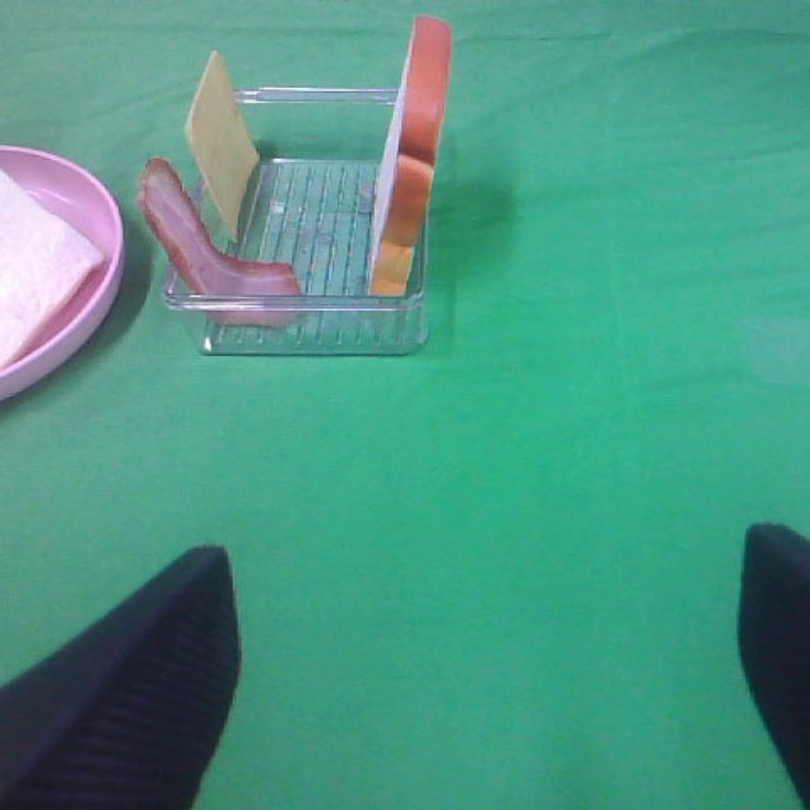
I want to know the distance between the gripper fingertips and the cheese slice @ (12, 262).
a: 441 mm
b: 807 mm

a

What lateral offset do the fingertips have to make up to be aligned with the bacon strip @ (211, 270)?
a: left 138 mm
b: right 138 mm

a

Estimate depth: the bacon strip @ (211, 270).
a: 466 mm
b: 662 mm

a

